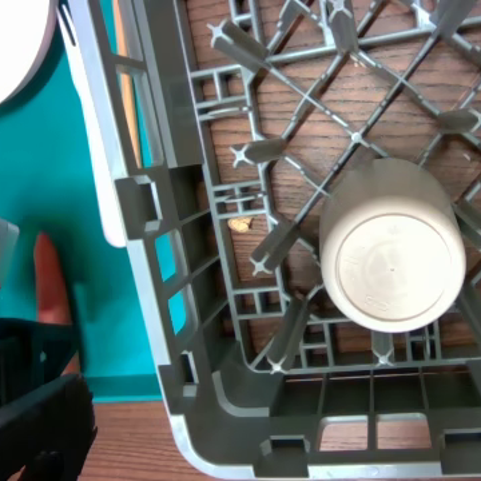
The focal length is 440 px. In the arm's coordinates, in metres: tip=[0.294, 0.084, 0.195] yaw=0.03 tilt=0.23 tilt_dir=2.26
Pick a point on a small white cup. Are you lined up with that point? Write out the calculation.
Small white cup: pixel (392, 265)
Spot straight below the gripper: (326, 274)
Gap right in the picture ≈ 0.025 m
Gap up in the picture ≈ 0.006 m
Picture right, in the arm's axes = (cos(yaw), sin(yaw)) = (cos(0.03), sin(0.03)) = (1.000, 0.030)
Picture up, in the arm's axes = (-sin(yaw), cos(yaw)) = (-0.030, 1.000)
Move = gap right × picture right + gap up × picture up = 0.025 × (1.000, 0.030) + 0.006 × (-0.030, 1.000) = (0.025, 0.007) m
Goal = tip + move = (0.294, 0.084) + (0.025, 0.007) = (0.319, 0.091) m
Length of the move = √(0.025² + 0.007²) = 0.026 m
Lined up (within 0.02 m)? 0.026 ≥ 0.02, so no
